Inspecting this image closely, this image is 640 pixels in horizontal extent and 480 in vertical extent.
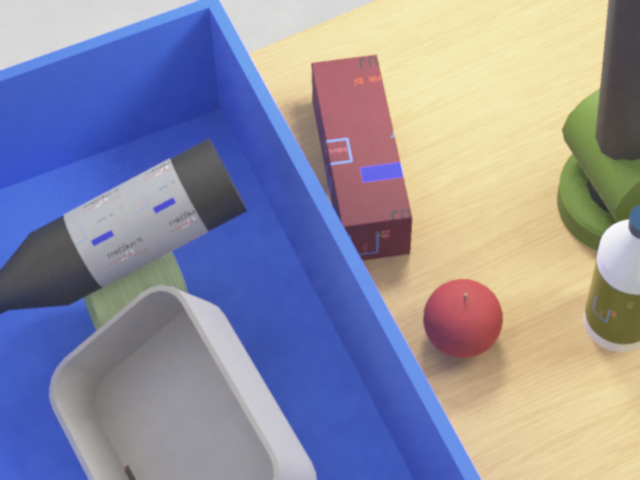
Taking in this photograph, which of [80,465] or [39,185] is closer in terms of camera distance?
[80,465]

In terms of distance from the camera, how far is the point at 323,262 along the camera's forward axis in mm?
1629

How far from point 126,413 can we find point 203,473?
0.347 feet

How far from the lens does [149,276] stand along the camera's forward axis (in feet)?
5.36

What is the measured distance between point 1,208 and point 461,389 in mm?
507

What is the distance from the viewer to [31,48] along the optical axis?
2.75m

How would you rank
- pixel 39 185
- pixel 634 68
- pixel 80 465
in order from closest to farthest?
1. pixel 634 68
2. pixel 80 465
3. pixel 39 185

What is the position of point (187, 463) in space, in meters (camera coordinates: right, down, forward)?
(-0.121, 0.204, 1.578)

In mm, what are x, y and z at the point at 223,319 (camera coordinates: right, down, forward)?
(-89, 73, 1591)

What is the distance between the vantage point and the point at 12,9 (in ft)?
9.16

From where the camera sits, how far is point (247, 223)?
5.766ft

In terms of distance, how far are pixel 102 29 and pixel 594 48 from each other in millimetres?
1108

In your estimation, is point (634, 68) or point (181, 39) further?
point (181, 39)

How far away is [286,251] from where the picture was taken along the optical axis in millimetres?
1739

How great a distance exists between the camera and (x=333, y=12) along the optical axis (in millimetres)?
2778

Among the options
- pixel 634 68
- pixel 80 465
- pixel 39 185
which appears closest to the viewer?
pixel 634 68

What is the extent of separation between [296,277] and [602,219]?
309 millimetres

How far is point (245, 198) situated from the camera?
69.84 inches

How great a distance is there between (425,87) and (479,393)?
0.37 meters

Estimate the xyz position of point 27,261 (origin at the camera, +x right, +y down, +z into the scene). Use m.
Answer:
(-0.264, 0.019, 1.559)

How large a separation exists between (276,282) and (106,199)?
0.23 m

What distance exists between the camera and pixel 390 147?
1.73 meters
